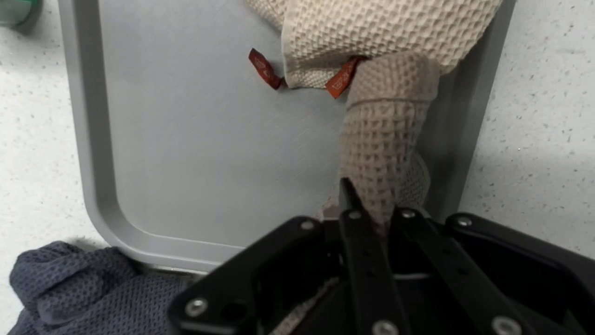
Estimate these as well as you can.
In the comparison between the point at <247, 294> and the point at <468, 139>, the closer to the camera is the point at <247, 294>.
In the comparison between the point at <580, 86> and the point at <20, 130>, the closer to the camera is the point at <580, 86>.
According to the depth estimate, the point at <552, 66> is 24 centimetres from the camera.
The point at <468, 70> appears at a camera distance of 24 centimetres.
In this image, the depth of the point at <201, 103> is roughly 27 centimetres.
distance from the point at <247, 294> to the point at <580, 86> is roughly 28 centimetres
